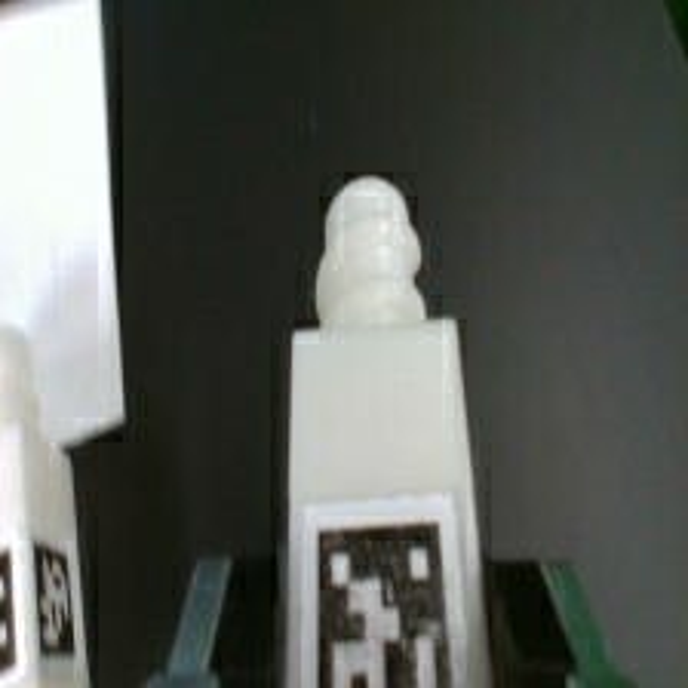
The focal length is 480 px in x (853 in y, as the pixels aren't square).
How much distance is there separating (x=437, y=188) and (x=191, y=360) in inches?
4.29

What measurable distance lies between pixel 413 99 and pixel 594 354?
9.7 centimetres

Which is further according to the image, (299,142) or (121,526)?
(299,142)

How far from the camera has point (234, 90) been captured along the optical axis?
22.1 cm

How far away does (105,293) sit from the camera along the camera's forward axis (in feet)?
0.64

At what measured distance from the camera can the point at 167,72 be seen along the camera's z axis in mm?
223

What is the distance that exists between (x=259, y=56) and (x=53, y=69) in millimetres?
93

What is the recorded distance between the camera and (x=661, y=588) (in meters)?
0.17

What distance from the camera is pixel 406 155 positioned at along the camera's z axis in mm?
212

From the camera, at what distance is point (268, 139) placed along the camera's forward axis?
21.4 centimetres

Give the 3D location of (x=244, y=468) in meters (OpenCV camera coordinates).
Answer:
(-0.039, 0.027, 0.178)

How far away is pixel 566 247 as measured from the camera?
20.0 centimetres

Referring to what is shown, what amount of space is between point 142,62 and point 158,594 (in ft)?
0.45

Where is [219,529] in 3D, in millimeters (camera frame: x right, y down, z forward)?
(-46, 38, 173)

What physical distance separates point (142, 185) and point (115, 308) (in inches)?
1.32

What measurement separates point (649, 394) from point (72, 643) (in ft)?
0.68

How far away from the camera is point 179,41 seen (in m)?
0.23

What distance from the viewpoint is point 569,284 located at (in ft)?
0.64

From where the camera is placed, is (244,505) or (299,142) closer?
(244,505)

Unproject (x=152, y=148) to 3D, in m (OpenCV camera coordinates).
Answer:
(-0.086, -0.046, 0.212)

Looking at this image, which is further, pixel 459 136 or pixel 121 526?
pixel 459 136
